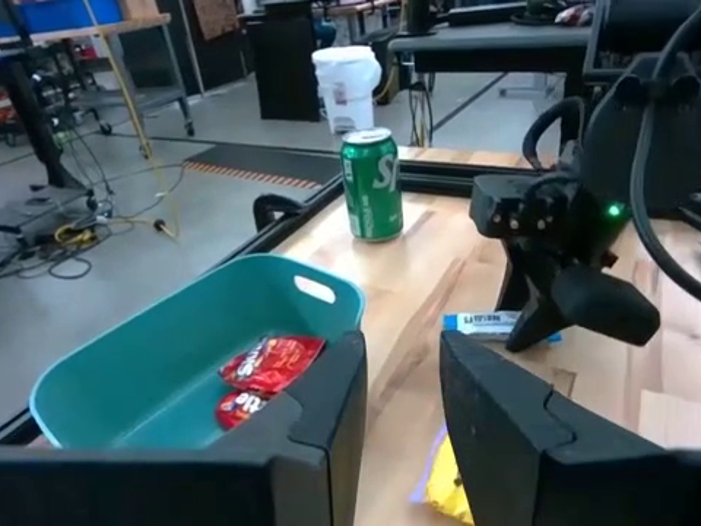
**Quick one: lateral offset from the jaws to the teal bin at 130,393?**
left by 185 millimetres

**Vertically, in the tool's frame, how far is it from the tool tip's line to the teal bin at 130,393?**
down by 156 millimetres

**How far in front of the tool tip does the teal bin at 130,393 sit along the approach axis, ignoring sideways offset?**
approx. 205 millimetres

